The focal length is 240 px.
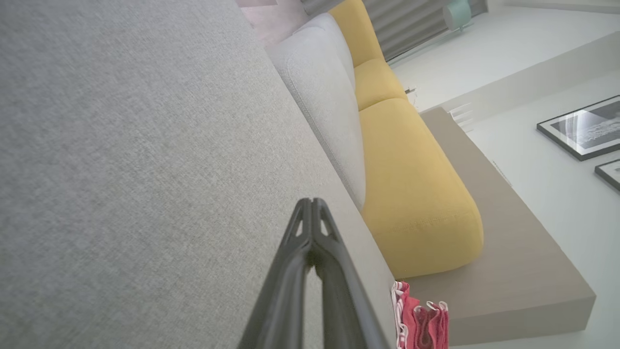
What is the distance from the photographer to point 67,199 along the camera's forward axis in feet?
0.355

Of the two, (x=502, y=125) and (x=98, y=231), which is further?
(x=502, y=125)

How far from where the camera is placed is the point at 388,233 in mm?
808

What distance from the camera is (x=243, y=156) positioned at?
0.742 ft

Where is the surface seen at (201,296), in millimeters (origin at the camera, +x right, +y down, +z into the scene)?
(-71, 73, 154)

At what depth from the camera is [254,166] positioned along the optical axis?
236 mm

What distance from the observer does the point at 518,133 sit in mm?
1574

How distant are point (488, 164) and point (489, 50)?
158.7 centimetres

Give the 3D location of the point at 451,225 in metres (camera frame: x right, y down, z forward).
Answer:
(0.447, 0.128, 0.743)

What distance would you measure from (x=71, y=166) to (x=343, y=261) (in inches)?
5.48

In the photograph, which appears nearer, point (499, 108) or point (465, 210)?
point (465, 210)

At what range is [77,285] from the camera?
0.104 meters

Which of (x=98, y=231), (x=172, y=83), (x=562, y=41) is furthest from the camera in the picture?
(x=562, y=41)

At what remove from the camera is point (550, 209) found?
1130mm

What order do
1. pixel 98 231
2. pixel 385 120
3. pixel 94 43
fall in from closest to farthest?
1. pixel 98 231
2. pixel 94 43
3. pixel 385 120

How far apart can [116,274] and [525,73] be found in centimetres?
236.8

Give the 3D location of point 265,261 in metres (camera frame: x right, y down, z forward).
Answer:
(-0.039, 0.068, 0.210)

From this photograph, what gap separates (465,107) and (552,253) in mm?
1345

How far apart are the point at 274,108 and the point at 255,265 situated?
0.704 ft

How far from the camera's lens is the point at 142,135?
14.8cm

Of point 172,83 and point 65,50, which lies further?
point 172,83

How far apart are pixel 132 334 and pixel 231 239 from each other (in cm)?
8.1

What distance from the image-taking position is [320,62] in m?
0.834
